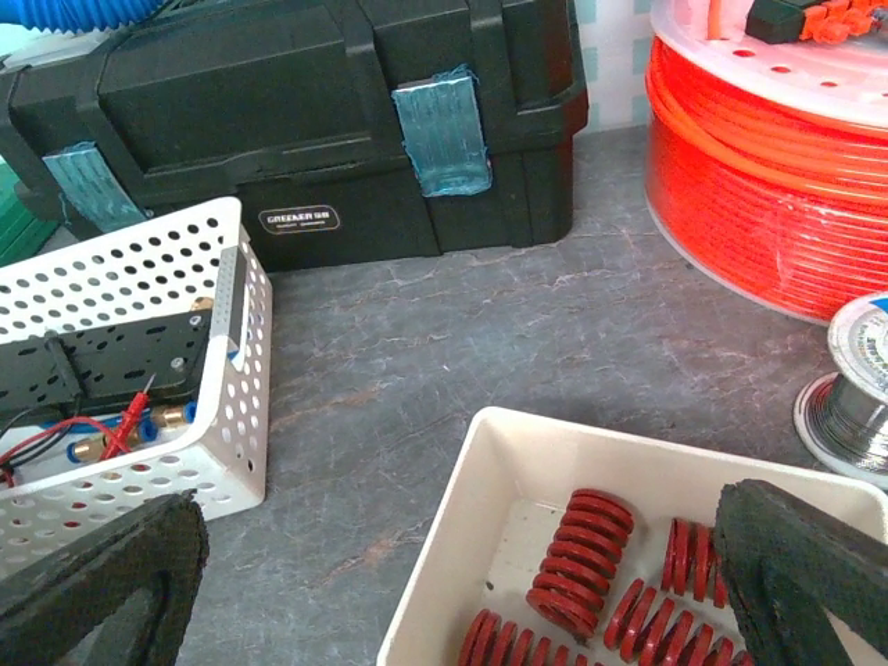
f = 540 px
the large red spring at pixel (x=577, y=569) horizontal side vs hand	Right.
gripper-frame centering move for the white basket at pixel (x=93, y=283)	Left by 26.4 cm, then down by 7.5 cm.
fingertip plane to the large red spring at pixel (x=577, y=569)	7.8 cm.
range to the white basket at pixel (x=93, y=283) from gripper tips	40.3 cm.
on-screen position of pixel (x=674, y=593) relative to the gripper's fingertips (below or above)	Below.
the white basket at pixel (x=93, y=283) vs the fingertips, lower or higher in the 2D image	Higher.
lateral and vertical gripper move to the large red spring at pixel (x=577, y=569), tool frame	Right by 5.2 cm, then down by 10.9 cm.
